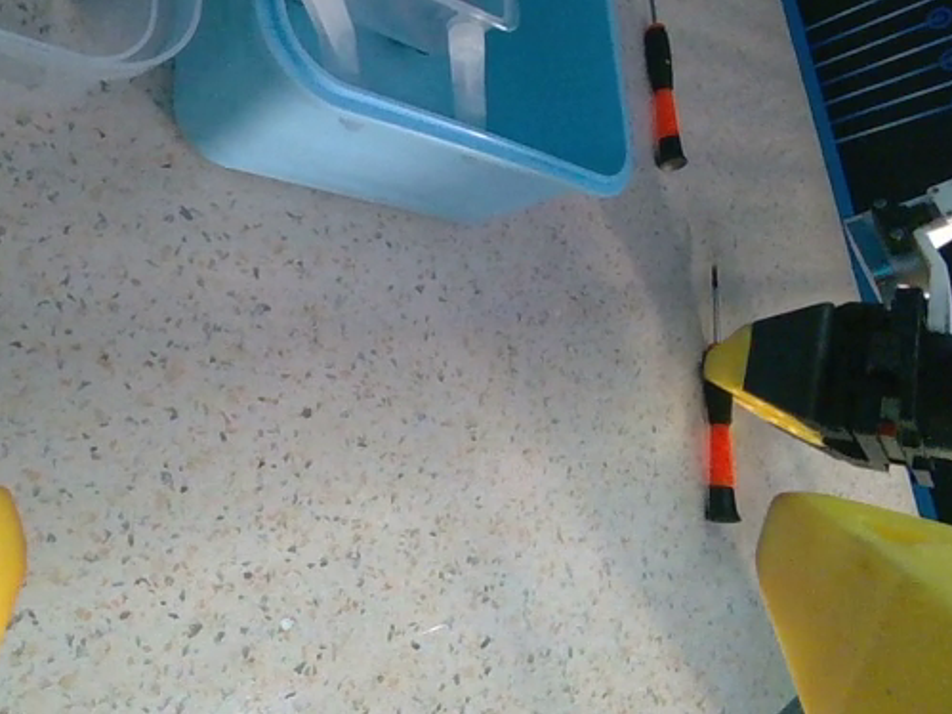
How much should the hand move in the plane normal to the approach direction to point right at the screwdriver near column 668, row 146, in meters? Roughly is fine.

Right: 0.16 meters and down: 0.06 meters.

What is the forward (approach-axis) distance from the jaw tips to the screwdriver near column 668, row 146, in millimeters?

343 millimeters.

